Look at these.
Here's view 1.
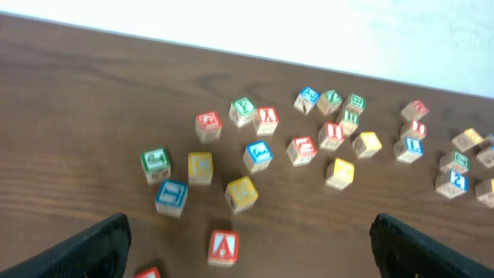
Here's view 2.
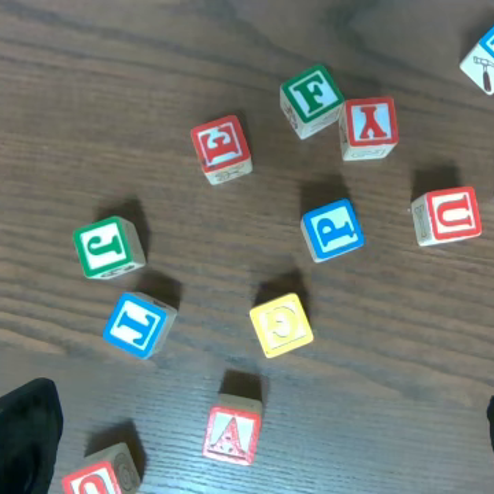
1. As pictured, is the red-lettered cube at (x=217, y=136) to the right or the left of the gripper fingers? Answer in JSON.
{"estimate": "left"}
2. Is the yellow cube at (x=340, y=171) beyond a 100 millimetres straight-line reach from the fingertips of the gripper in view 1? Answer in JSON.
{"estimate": true}
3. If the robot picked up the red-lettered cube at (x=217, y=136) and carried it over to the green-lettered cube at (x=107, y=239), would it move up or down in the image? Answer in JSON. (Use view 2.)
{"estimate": "down"}
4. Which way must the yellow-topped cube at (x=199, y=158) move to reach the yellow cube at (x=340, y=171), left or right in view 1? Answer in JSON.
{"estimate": "right"}
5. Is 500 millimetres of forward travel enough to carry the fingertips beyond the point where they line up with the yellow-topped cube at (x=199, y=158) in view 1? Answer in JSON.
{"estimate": true}
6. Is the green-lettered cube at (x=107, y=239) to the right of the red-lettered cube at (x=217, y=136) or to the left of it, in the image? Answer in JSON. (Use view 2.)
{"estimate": "left"}
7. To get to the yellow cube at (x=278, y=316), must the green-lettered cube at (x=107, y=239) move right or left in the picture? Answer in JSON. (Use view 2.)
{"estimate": "right"}
